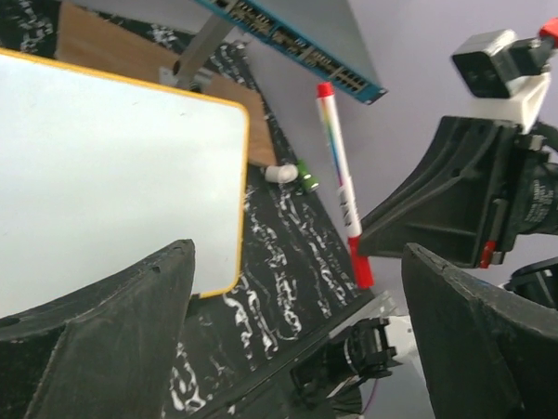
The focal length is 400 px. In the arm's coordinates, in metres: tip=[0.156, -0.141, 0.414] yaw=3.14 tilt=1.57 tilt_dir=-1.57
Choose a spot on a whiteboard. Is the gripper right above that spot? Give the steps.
Whiteboard: pixel (91, 166)
Spot straight below the gripper: left of the image
Error right in the image ≈ -0.032 m (as if seen from straight overhead; perspective puts the point's pixel right of the landing spot)
Error up in the image ≈ 0.227 m
Image right, in the arm's axes = (cos(yaw), sin(yaw)) = (cos(3.14), sin(3.14)) = (-1.000, 0.002)
Image up, in the arm's axes = (-sin(yaw), cos(yaw)) = (-0.002, -1.000)
Move = error right * image right + error up * image up = -0.032 * (-1.000, 0.002) + 0.227 * (-0.002, -1.000) = (0.032, -0.227) m
Goal = tip + move = (0.156, -0.141) + (0.032, -0.227) = (0.188, -0.368) m
Length of the move = sqrt(0.032^2 + (-0.227)^2) = 0.229 m
Lined up (within 0.02 m)? 0.229 >= 0.02, so no
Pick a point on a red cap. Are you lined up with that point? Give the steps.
Red cap: pixel (324, 87)
Spot straight below the gripper: left of the image
Error right in the image ≈ 0.022 m
Error up in the image ≈ 0.122 m
Image right, in the arm's axes = (cos(yaw), sin(yaw)) = (cos(3.14), sin(3.14)) = (-1.000, 0.002)
Image up, in the arm's axes = (-sin(yaw), cos(yaw)) = (-0.002, -1.000)
Move = error right * image right + error up * image up = 0.022 * (-1.000, 0.002) + 0.122 * (-0.002, -1.000) = (-0.022, -0.122) m
Goal = tip + move = (0.156, -0.141) + (-0.022, -0.122) = (0.134, -0.263) m
Length of the move = sqrt((-0.022)^2 + (-0.122)^2) = 0.124 m
Lined up (within 0.02 m)? 0.124 >= 0.02, so no
